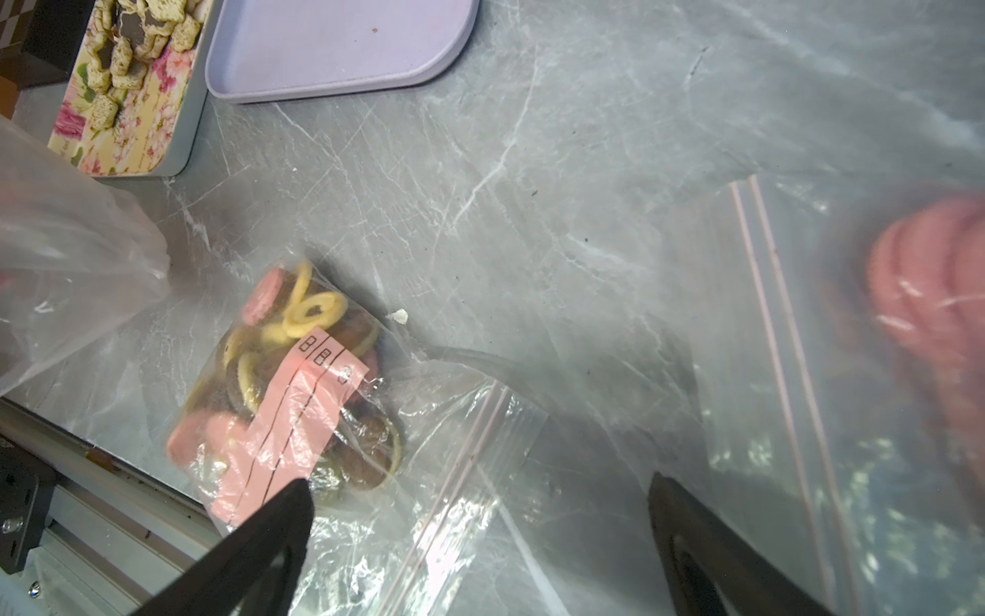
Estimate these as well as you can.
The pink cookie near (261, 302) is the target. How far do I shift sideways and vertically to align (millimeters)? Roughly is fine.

Left by 114 mm; up by 8 mm

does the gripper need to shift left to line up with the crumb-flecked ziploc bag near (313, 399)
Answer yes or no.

Yes

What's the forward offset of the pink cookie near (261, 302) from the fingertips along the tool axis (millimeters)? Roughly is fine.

93 mm

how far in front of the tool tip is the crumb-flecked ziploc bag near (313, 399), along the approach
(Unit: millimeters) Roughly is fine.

50 mm

